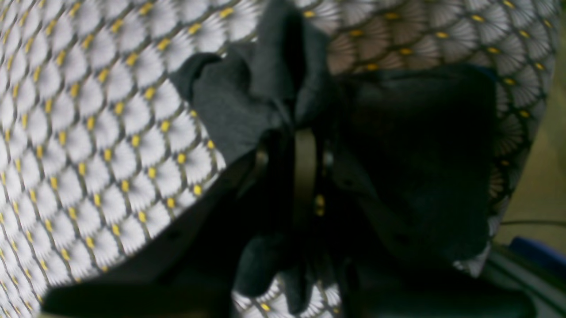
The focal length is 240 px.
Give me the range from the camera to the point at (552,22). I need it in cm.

About 15.4 centimeters.

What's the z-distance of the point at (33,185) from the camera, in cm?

Approximately 19.3 centimeters.

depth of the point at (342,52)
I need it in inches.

The camera is 6.7 inches from the point at (342,52).

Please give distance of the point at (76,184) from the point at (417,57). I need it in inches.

Roughly 10.9 inches in a straight line.

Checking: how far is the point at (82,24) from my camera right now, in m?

0.176 meters, roughly.

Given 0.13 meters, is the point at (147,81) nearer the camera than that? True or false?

False.

